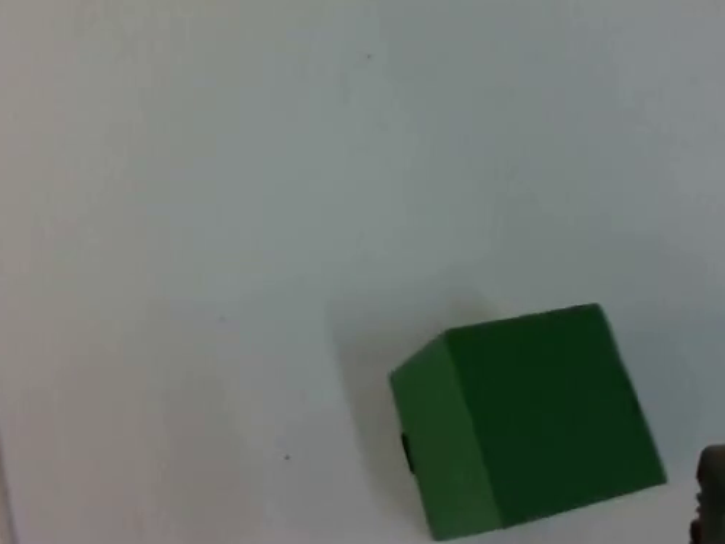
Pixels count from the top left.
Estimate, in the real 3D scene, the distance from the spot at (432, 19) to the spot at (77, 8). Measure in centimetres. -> 12.3cm
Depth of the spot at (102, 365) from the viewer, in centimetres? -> 24.8cm
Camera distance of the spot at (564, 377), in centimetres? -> 22.5cm
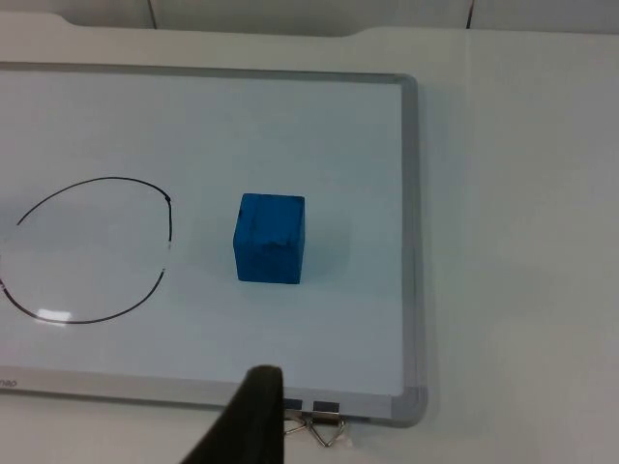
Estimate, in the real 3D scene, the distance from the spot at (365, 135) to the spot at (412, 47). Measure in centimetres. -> 16.6cm
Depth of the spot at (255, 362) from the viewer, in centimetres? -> 41.5cm
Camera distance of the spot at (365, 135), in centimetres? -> 56.2cm
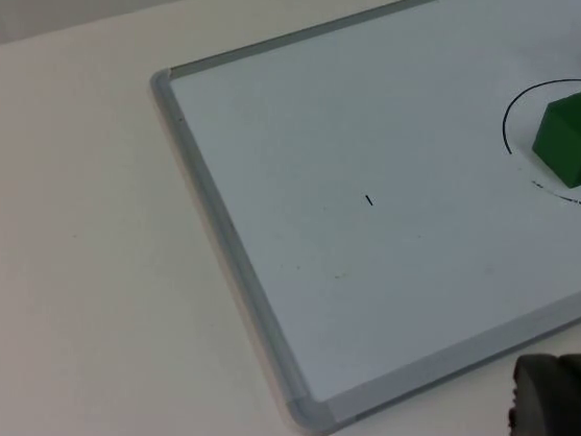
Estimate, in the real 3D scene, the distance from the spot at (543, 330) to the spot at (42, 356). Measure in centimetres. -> 33.1cm
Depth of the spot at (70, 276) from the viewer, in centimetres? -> 47.2cm
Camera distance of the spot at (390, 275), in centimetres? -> 45.3cm
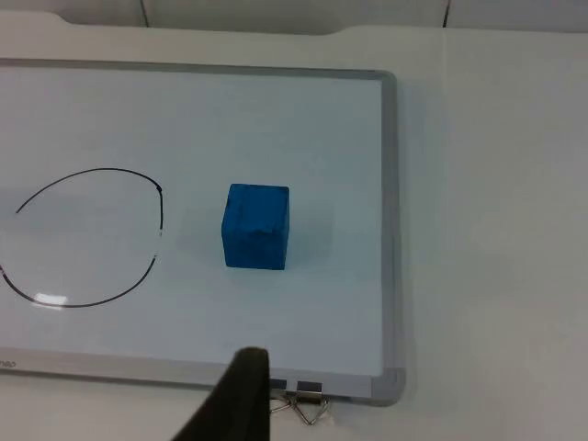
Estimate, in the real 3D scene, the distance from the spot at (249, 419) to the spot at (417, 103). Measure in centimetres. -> 55.0cm
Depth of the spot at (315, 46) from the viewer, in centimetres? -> 67.1cm
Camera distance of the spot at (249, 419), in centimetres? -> 8.8cm
